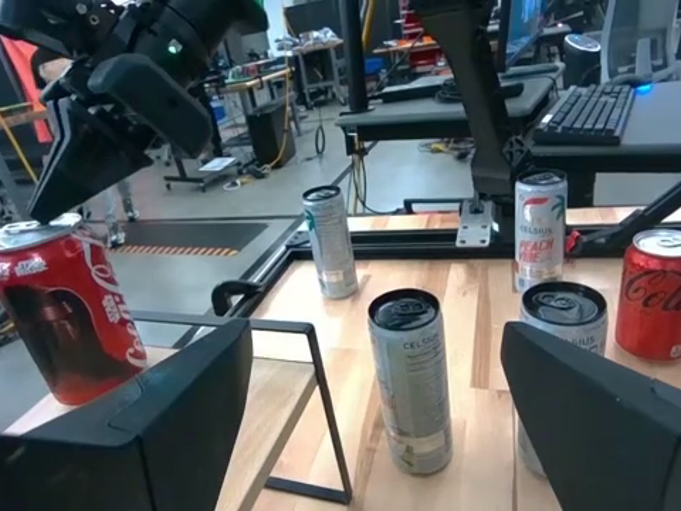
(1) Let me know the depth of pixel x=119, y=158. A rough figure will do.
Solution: 29 cm.
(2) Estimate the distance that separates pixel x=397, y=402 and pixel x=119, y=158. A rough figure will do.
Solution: 26 cm.
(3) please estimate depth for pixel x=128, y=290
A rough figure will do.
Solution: 270 cm.
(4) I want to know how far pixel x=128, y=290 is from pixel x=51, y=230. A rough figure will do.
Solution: 267 cm.
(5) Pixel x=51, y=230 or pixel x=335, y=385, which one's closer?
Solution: Pixel x=51, y=230.
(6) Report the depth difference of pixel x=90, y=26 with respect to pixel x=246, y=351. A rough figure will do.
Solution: 17 cm.
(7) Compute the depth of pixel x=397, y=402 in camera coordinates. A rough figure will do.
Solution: 36 cm.
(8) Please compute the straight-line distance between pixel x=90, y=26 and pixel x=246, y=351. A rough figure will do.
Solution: 26 cm.
